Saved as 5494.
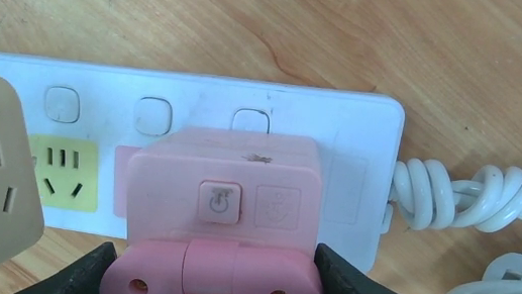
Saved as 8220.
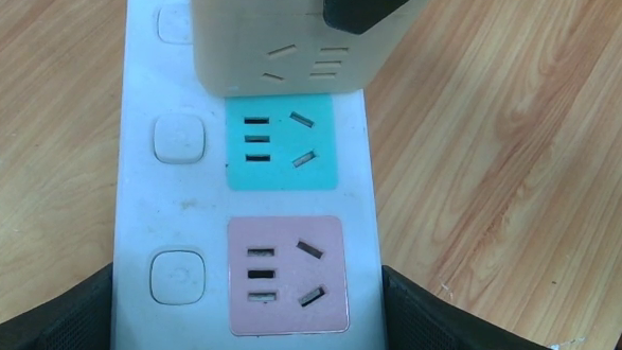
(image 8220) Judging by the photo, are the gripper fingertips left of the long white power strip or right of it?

right

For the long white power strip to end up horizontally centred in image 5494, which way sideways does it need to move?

right

